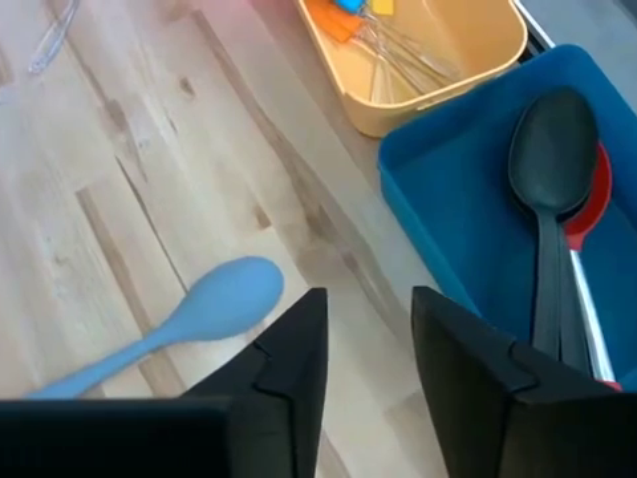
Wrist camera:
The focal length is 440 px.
Is the black spoon at column 552, row 158 left or right of the gripper, and by how much? Report lengths in centimeters. 15.7 centimetres to the right
how far forward along the gripper's pointing direction is the black spoon at column 552, row 158 relative to the finger tips
Report lengths in centimeters. 23.8 centimetres
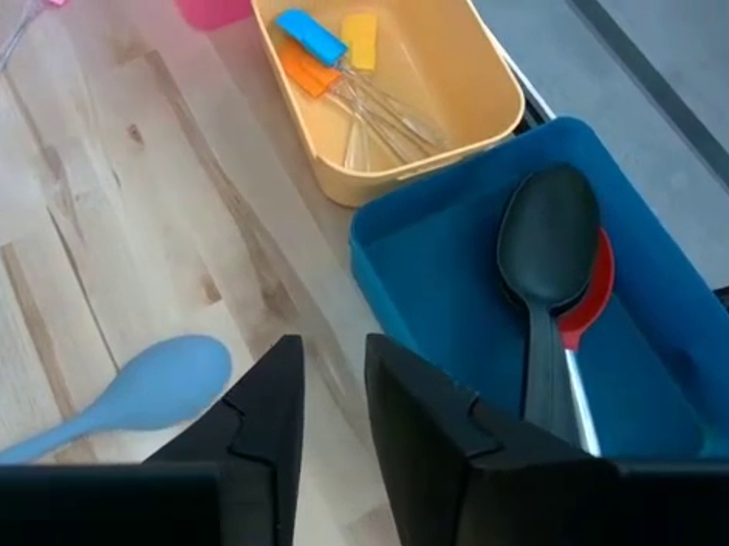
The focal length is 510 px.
Is the black spoon at column 545, row 263 left or right of the gripper, and by how much? Report lengths in centimeters. 15.8 centimetres to the right
how far forward along the gripper's pointing direction is the black spoon at column 545, row 263 relative to the finger tips
Report lengths in centimeters. 22.4 centimetres
